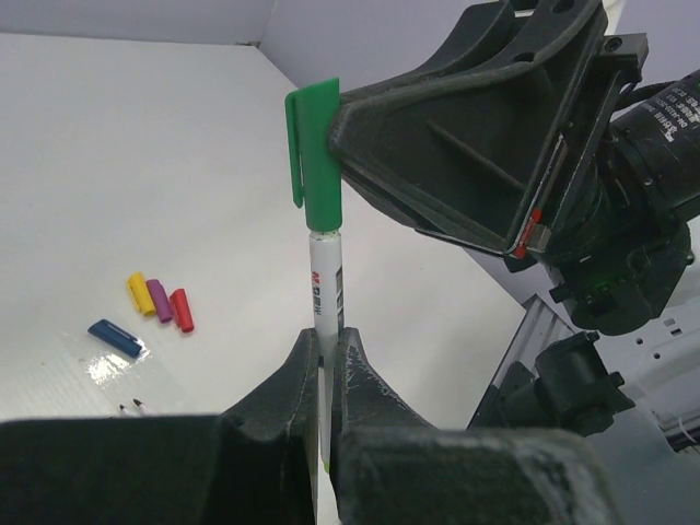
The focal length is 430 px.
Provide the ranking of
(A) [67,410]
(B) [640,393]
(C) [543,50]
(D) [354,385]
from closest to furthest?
(D) [354,385] < (C) [543,50] < (A) [67,410] < (B) [640,393]

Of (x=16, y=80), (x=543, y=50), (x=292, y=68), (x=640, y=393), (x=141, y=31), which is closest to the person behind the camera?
(x=543, y=50)

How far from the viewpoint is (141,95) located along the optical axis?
1.817 feet

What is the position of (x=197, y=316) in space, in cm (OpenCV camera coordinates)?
(-14.7, 4.7, 39.5)

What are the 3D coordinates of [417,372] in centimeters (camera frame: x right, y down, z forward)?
(7.2, 12.4, 49.6)

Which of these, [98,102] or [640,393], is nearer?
[640,393]

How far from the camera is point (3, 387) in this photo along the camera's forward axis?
11.26 inches

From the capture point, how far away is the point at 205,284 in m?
0.42

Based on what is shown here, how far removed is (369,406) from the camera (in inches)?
3.27

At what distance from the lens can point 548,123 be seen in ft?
0.50

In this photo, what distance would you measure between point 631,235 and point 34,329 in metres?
0.42

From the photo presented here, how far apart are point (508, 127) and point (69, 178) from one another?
43.1cm

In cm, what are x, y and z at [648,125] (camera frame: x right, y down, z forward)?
(14.6, -7.1, 21.0)

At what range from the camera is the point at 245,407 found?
0.08 meters

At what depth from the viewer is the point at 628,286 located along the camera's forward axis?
249 millimetres

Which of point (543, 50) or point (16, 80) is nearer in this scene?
point (543, 50)

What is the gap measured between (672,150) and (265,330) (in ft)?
1.15

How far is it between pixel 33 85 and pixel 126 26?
229 millimetres

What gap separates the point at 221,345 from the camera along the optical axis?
389mm

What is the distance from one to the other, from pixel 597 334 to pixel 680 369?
0.232 feet

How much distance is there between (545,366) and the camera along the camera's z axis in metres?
0.45

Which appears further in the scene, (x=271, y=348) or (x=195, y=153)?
(x=195, y=153)

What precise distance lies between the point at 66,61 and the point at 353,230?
41.8cm
